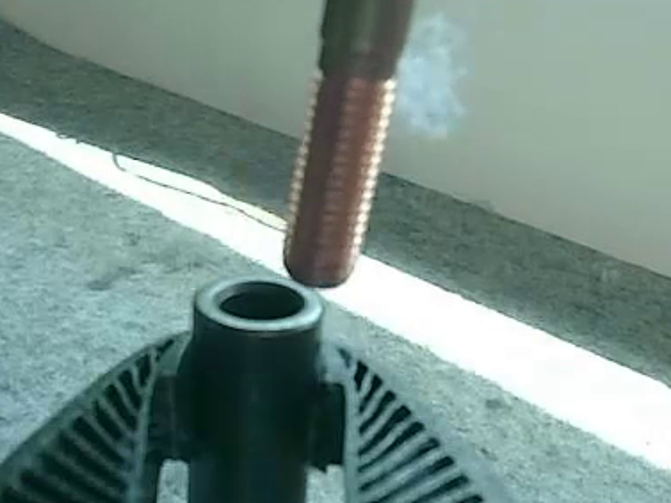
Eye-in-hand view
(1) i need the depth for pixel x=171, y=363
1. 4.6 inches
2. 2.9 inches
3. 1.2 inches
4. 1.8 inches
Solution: 1.
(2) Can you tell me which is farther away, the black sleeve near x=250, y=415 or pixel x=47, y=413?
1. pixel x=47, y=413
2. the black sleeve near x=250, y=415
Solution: 1.
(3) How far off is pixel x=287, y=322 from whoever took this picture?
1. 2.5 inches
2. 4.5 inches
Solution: 2.
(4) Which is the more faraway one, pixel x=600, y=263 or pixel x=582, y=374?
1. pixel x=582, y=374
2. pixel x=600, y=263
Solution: 2.
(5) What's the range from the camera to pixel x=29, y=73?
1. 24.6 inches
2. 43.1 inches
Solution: 1.
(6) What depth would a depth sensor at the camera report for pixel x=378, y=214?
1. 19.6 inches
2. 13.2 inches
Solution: 1.
